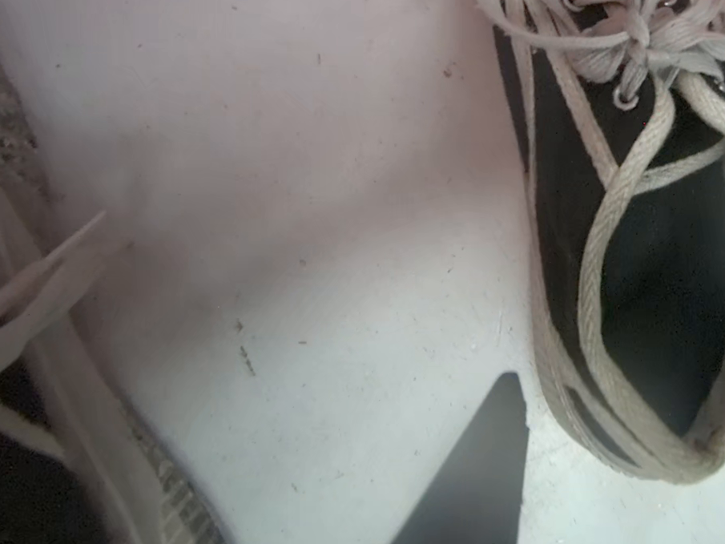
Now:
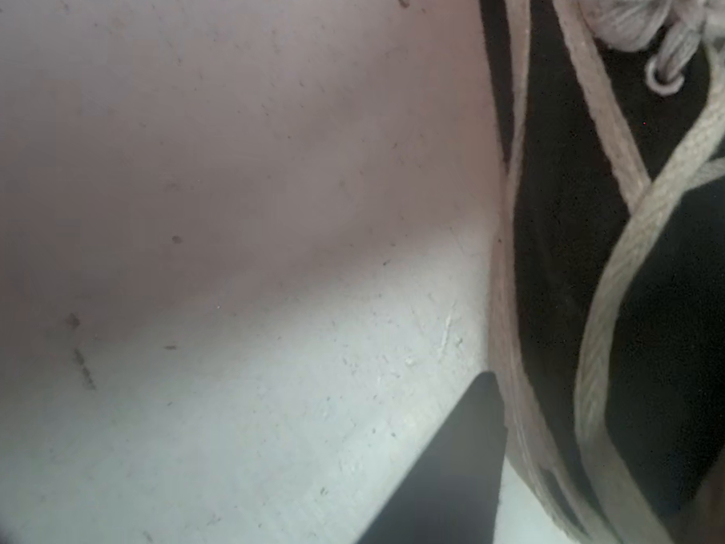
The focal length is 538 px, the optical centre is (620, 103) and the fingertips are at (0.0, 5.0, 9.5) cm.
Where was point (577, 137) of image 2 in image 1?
[569, 143]
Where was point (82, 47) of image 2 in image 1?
[235, 132]
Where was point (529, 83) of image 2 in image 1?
[535, 113]
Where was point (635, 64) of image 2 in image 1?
[605, 91]
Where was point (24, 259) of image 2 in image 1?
[206, 283]
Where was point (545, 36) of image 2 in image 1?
[543, 78]
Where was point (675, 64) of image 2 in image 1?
[632, 89]
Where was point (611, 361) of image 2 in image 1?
[602, 294]
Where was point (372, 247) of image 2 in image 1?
[439, 258]
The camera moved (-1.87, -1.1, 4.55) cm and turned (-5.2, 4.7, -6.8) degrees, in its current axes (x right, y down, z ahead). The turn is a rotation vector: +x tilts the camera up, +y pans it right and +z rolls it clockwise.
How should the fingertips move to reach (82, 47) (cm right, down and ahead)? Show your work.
Match in image 1: (235, 132)
Lens distortion: small
Without the rotation = (235, 132) rotated by (5.2, -4.7, 6.8) degrees = (165, 32)
Disparity in x = 165 - 82 = 83 px
Pixels from centre = 165 - 620 = -455 px
Depth = (focal length · move right - pixels from centre · move ahead) / disparity = (538 · (-1.87) - (-455) · 4.55) / 83 = (-1006.06 - (-2070.25)) / 83 = 1064.19 / 83 = 12.8 cm
Right of the camera ≈ -12.9 cm
Down from the camera ≈ -1.2 cm
Offset = (right, down, depth) - fingertips = (-12.9, -1.2, 12.8) - (0.0, 5.0, 9.5) = (-12.9, -6.2, 3.3) cm
Between the fingers? no
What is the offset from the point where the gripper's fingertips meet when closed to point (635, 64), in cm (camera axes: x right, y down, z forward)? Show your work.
Match in image 1: (605, 91)
Lens distortion: small
Without the rotation = (605, 91) rotated by (5.2, -4.7, 6.8) degrees = (565, 37)
Disparity in x = 565 - 635 = -70 px
Pixels from centre = 565 - 620 = -55 px
Depth = (focal length · move right - pixels from centre · move ahead) / disparity = (538 · (-1.87) - (-55) · 4.55) / (-70) = (-1006.06 - (-250.25)) / (-70) = -755.81 / (-70) = 10.8 cm
Right of the camera = (x - centre x) · depth / focal length = (635 - 620) · 10.8 / 538 = 0.3 cm
Down from the camera = (y - centre y) · depth / focal length = (64 - 103) · 10.8 / 538 = -0.8 cm
Offset = (right, down, depth) - fingertips = (0.3, -0.8, 10.8) - (0.0, 5.0, 9.5) = (0.3, -5.8, 1.3) cm
Between the fingers? no
